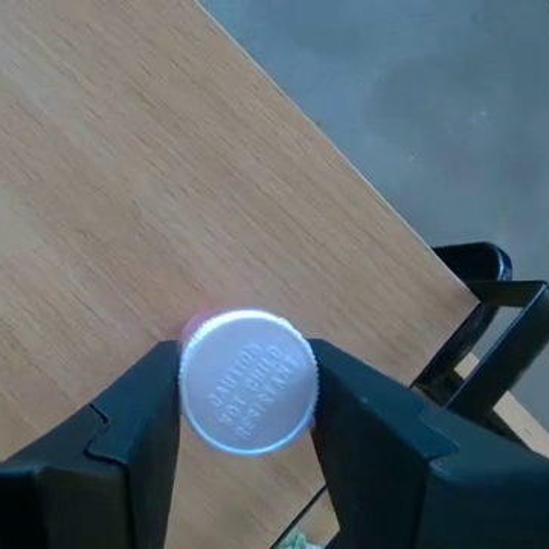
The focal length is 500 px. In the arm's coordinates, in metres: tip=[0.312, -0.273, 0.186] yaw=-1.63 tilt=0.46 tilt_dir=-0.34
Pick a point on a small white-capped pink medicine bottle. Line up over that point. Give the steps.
Small white-capped pink medicine bottle: at (249, 383)
Spot straight below the gripper: (249, 359)
Gap right in the picture ≈ -0.004 m
Gap up in the picture ≈ -0.003 m
Picture right, in the arm's axes = (cos(yaw), sin(yaw)) = (cos(-1.63), sin(-1.63)) = (-0.059, -0.998)
Picture up, in the arm's axes = (-sin(yaw), cos(yaw)) = (0.998, -0.059)
Move = gap right * picture right + gap up * picture up = -0.004 * (-0.059, -0.998) + (-0.003) * (0.998, -0.059) = (-0.003, 0.004) m
Goal = tip + move = (0.312, -0.273) + (-0.003, 0.004) = (0.309, -0.269) m
Length of the move = sqrt((-0.003)^2 + 0.004^2) = 0.005 m
Lined up before the move (within 0.02 m)? 0.005 < 0.02, so yes
